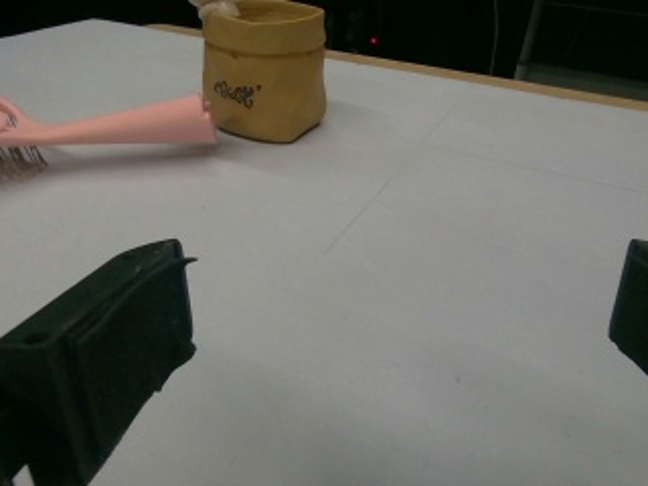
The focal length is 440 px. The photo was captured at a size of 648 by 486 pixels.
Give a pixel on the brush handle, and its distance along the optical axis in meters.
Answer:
[126, 124], 0.267 meters

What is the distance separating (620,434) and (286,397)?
10.8cm

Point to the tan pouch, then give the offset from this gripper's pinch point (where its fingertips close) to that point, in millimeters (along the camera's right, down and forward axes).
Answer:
(266,69), offset (-53, -111, 159)

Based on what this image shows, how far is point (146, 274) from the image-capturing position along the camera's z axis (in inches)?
2.93

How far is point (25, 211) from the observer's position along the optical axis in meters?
0.240

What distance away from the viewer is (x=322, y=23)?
278 mm

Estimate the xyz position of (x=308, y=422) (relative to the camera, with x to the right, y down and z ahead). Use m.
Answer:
(-0.005, 0.057, 0.141)

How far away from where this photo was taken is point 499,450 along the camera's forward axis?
0.130 meters

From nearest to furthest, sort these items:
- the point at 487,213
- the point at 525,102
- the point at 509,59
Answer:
the point at 487,213 → the point at 525,102 → the point at 509,59

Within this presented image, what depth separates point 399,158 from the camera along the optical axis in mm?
281

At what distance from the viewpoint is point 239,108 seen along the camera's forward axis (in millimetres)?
290

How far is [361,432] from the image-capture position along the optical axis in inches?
5.40

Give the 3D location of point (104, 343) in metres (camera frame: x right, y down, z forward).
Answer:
(-0.031, 0.014, 0.064)

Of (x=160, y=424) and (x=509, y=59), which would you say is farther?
(x=509, y=59)

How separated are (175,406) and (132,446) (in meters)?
0.016

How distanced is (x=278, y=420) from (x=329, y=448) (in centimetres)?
1.9

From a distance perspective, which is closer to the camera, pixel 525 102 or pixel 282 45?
pixel 282 45

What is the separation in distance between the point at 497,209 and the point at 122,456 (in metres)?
0.200

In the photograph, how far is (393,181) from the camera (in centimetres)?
25.8
